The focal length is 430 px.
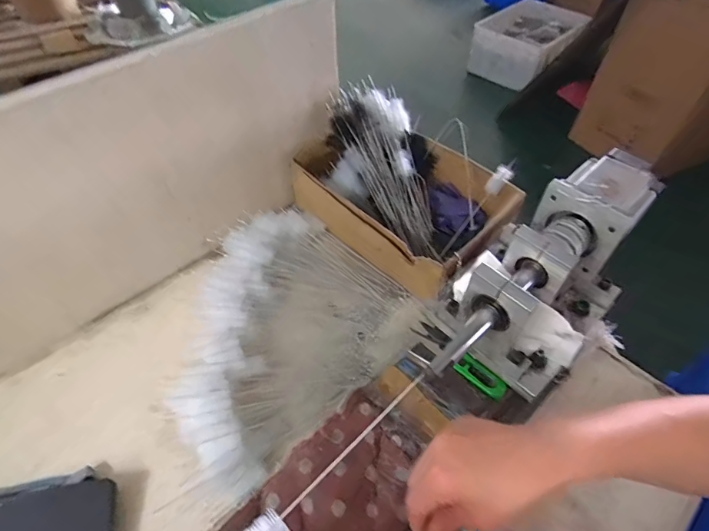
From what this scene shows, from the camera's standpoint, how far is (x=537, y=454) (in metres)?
0.305

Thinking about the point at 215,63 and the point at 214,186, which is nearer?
the point at 215,63

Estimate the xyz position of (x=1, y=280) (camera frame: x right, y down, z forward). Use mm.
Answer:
(-376, 16, 464)

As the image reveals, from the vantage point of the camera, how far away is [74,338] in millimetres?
537

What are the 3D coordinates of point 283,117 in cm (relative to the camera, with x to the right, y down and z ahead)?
(-9.9, -20.5, 59.9)

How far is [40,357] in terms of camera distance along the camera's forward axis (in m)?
0.515

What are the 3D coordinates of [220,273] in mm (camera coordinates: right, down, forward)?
(-170, 11, 546)

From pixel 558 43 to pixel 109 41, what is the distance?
242.8 centimetres

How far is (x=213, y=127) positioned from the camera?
0.544 m

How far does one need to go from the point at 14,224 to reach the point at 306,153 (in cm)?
35.6

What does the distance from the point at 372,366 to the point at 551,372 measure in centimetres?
19.6

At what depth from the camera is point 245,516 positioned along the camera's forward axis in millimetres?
355

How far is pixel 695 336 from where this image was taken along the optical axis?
152.7 cm

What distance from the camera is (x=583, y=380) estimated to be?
1.618ft

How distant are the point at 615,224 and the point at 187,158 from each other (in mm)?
481

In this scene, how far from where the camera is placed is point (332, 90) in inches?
23.96

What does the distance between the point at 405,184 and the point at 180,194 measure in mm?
297

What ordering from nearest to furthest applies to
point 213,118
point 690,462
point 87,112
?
point 690,462
point 87,112
point 213,118

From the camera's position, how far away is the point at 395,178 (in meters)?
0.606

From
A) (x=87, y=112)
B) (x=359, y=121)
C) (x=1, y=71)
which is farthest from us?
(x=1, y=71)

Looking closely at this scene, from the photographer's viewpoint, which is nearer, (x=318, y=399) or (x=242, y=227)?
(x=318, y=399)

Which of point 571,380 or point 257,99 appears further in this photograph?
point 257,99

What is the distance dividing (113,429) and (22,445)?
86 millimetres
